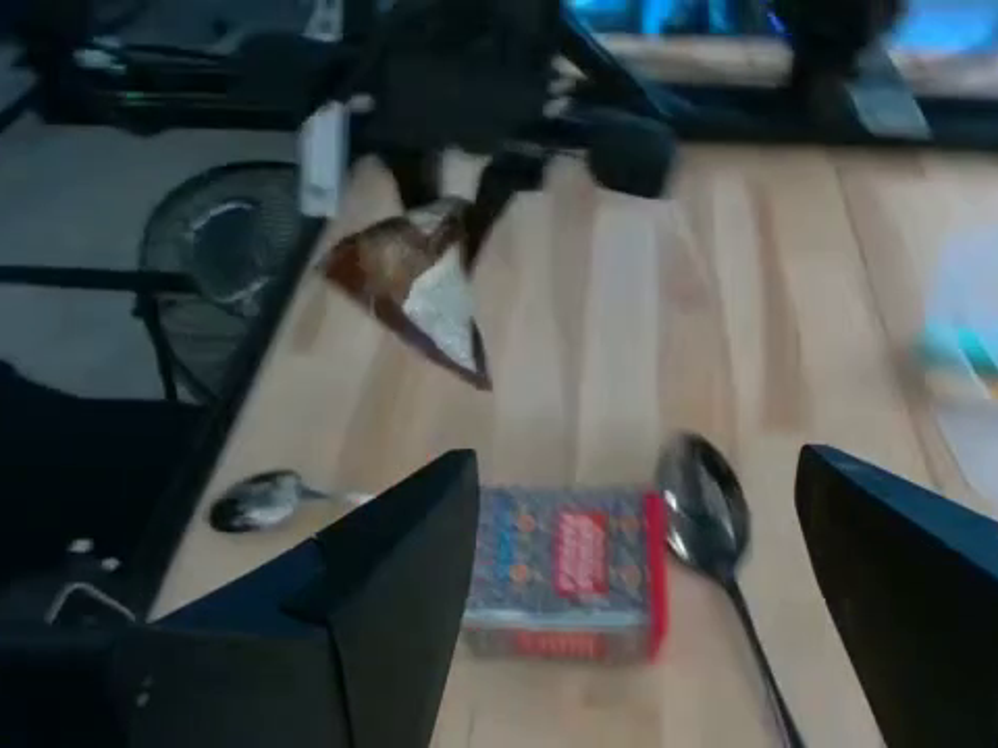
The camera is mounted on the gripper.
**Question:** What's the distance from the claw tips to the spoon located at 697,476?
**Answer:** 21.7 centimetres

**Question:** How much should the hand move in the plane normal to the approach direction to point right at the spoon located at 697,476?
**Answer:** right: 4.1 centimetres; down: 10.4 centimetres

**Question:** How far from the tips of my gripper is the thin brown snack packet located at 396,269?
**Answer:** 19.1 centimetres

